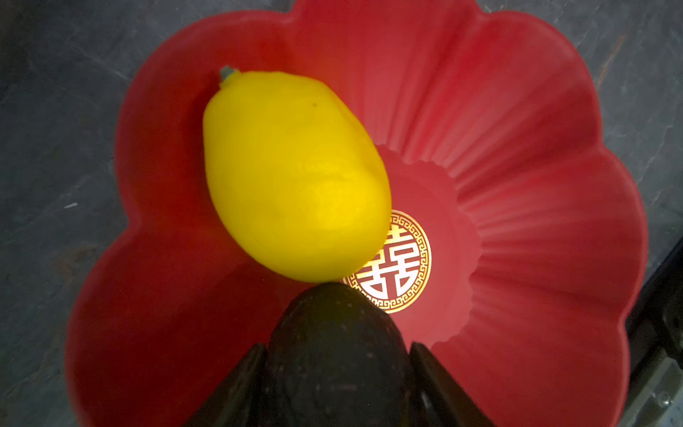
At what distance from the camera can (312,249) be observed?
0.080m

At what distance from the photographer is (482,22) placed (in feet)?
0.359

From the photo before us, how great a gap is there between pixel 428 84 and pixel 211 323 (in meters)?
0.155

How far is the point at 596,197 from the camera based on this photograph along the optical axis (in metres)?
0.126

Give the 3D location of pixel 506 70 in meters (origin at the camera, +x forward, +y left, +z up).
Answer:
(0.118, -0.083, 0.067)

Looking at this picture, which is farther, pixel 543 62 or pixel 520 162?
pixel 520 162

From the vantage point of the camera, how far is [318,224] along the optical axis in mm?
76

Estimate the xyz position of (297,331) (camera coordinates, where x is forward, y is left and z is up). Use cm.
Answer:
(7.8, 1.4, -3.5)

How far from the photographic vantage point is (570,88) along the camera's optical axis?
11.7 cm

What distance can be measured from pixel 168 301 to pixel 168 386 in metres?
0.030

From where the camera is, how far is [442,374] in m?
0.074

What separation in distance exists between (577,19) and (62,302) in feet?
1.223

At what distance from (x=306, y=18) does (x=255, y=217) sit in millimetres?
76

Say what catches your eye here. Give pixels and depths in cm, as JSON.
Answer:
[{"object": "dark avocado", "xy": [336, 355], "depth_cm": 7.0}, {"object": "red flower-shaped fruit bowl", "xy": [535, 184], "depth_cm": 14.1}, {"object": "yellow lemon", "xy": [295, 177], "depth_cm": 7.2}]

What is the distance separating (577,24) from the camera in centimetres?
18.5

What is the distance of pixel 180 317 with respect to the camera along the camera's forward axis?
9.8 centimetres

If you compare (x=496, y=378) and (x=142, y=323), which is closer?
(x=142, y=323)

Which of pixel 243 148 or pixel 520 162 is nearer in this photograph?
pixel 243 148
